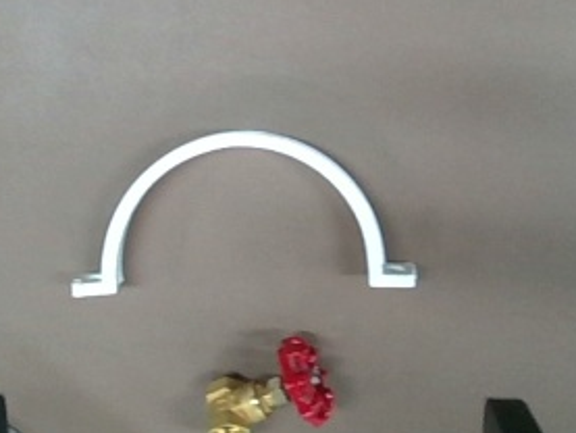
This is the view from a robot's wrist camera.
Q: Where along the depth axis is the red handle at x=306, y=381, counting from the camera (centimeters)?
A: roughly 46.4 cm
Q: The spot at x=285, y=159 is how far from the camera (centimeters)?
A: roughly 47.9 cm
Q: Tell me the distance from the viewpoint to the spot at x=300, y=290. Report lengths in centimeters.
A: roughly 49.5 cm
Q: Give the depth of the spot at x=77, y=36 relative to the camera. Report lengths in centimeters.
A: roughly 46.8 cm
